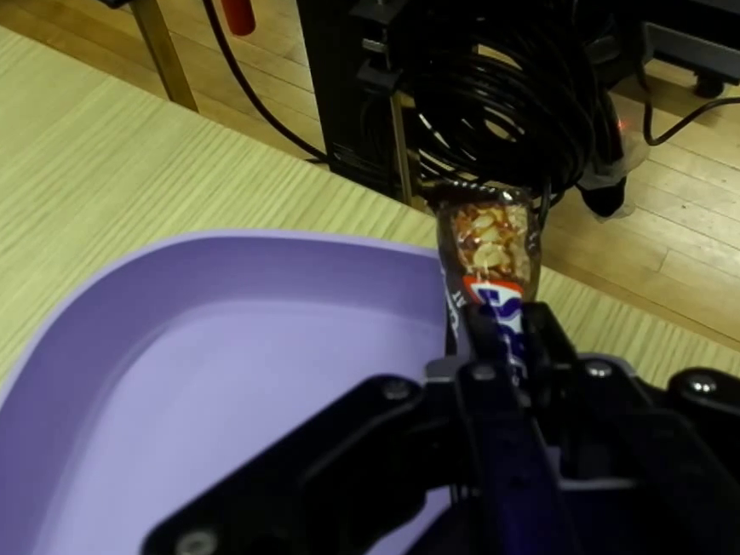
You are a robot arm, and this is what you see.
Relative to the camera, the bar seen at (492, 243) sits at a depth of 6.9 in.
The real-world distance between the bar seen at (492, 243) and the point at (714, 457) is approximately 3.7 in.
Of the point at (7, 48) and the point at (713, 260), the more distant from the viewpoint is the point at (713, 260).
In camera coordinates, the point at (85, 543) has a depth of 7.9 in.
